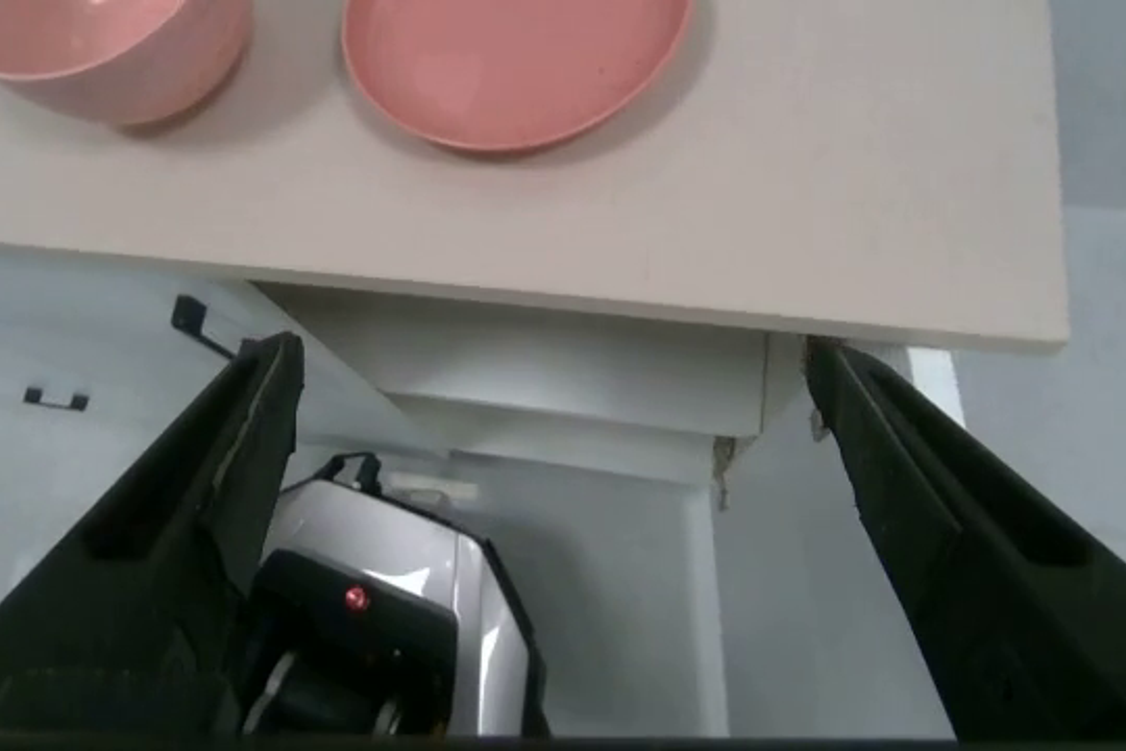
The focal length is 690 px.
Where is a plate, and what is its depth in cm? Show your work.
Pixel: (493, 74)
Edges: (353, 76), (655, 76)
Size in the image = 655 − 353 = 302 px
True size ≈ 15.5 cm
Depth = focal length × true size ÷ size in the image = 690 × 15.5 ÷ 302 = 35.4 cm
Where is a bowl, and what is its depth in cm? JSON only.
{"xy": [117, 61], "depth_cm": 29.9}
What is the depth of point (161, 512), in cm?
8.6
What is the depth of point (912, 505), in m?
0.095
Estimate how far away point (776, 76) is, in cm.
35.4
